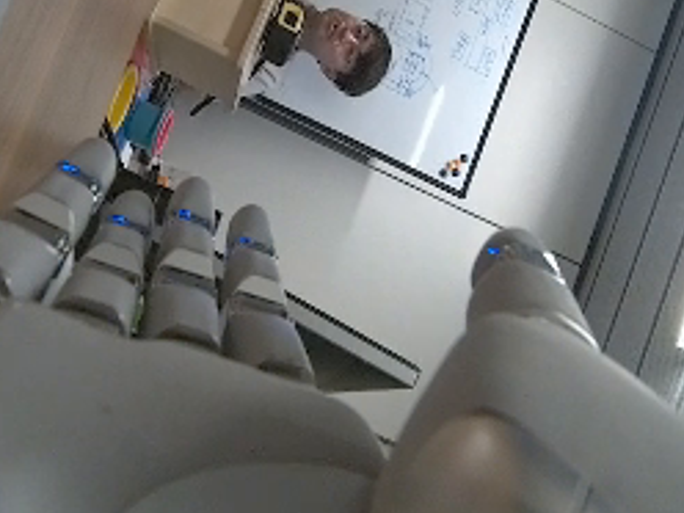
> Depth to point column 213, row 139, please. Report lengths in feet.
Roughly 7.0 ft.
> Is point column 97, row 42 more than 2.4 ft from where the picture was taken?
No.
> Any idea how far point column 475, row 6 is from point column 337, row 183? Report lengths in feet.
Roughly 2.5 ft.
